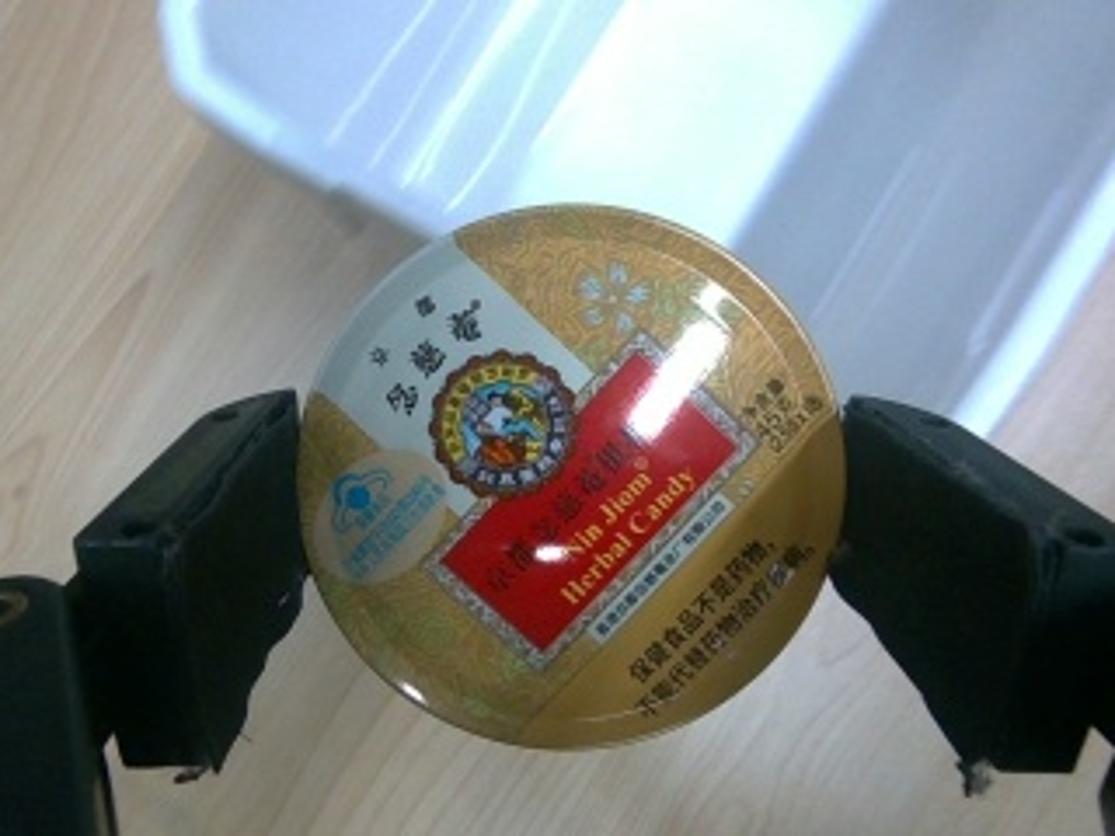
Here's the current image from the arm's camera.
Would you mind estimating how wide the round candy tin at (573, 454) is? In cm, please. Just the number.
6.5
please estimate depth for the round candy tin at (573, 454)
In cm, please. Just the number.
8.7
